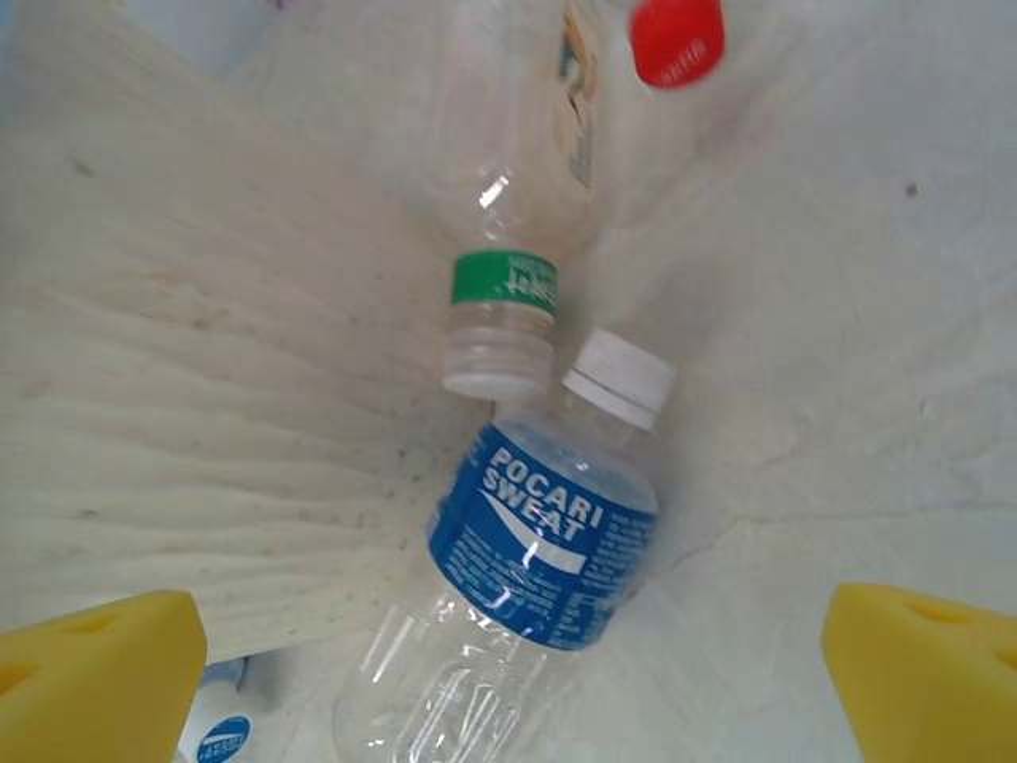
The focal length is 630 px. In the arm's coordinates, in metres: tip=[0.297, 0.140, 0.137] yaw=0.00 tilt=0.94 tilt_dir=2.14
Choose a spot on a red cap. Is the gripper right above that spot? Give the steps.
Red cap: pixel (677, 38)
Going straight down, the gripper lands at: (752, 591)
Offset right in the image ≈ 0.008 m (measured parallel to the ground, though from here the point appears left of the landing spot)
Offset up in the image ≈ 0.172 m
Image right, in the arm's axes = (cos(yaw), sin(yaw)) = (cos(0.00), sin(0.00)) = (1.000, 0.000)
Image up, in the arm's axes = (-sin(yaw), cos(yaw)) = (0.000, 1.000)
Move = offset right × image right + offset up × image up = 0.008 × (1.000, 0.000) + 0.172 × (0.000, 1.000) = (0.008, 0.172) m
Goal = tip + move = (0.297, 0.140) + (0.008, 0.172) = (0.305, 0.312) m
Length of the move = √(0.008² + 0.172²) = 0.172 m
Lined up (within 0.02 m)? 0.172 ≥ 0.02, so no
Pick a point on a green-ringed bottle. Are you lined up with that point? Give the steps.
Green-ringed bottle: pixel (504, 191)
Going straight down, the gripper lands at: (752, 591)
Offset right in the image ≈ -0.061 m
Offset up in the image ≈ 0.141 m
Image right, in the arm's axes = (cos(yaw), sin(yaw)) = (cos(0.00), sin(0.00)) = (1.000, 0.000)
Image up, in the arm's axes = (-sin(yaw), cos(yaw)) = (0.000, 1.000)
Move = offset right × image right + offset up × image up = -0.061 × (1.000, 0.000) + 0.141 × (0.000, 1.000) = (-0.061, 0.141) m
Goal = tip + move = (0.297, 0.140) + (-0.061, 0.141) = (0.236, 0.281) m
Length of the move = √((-0.061)² + 0.141²) = 0.154 m
Lined up (within 0.02 m)? 0.154 ≥ 0.02, so no
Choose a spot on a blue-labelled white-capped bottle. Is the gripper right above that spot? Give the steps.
Blue-labelled white-capped bottle: pixel (539, 550)
Going straight down, the gripper lands at: (752, 591)
Offset right in the image ≈ -0.040 m
Offset up in the image ≈ 0.012 m
Image right, in the arm's axes = (cos(yaw), sin(yaw)) = (cos(0.00), sin(0.00)) = (1.000, 0.000)
Image up, in the arm's axes = (-sin(yaw), cos(yaw)) = (0.000, 1.000)
Move = offset right × image right + offset up × image up = -0.040 × (1.000, 0.000) + 0.012 × (0.000, 1.000) = (-0.040, 0.012) m
Goal = tip + move = (0.297, 0.140) + (-0.040, 0.012) = (0.257, 0.152) m
Length of the move = √((-0.040)² + 0.012²) = 0.042 m
Lined up (within 0.02 m)? 0.042 ≥ 0.02, so no
